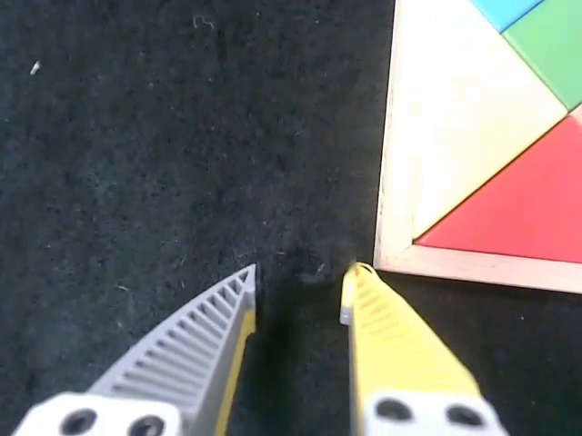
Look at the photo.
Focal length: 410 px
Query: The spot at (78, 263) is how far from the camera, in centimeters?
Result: I'd say 13.9 cm.
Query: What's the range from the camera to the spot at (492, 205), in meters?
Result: The camera is 0.138 m from the spot at (492, 205).
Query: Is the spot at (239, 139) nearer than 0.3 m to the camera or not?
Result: Yes.
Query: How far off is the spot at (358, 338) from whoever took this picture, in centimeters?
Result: Roughly 9.6 cm from the viewpoint.
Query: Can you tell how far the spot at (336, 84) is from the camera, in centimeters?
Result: It's about 14.4 cm away.
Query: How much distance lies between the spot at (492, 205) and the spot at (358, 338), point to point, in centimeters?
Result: 7.3 cm or so.
